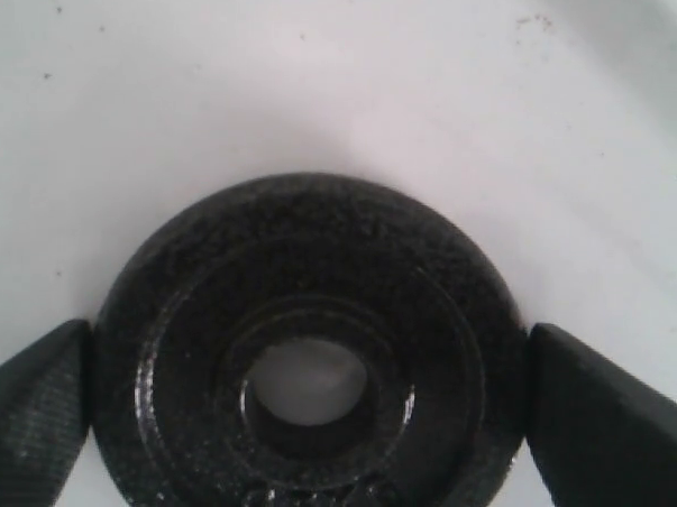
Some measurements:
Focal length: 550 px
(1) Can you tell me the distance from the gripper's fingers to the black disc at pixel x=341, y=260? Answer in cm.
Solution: 3.5
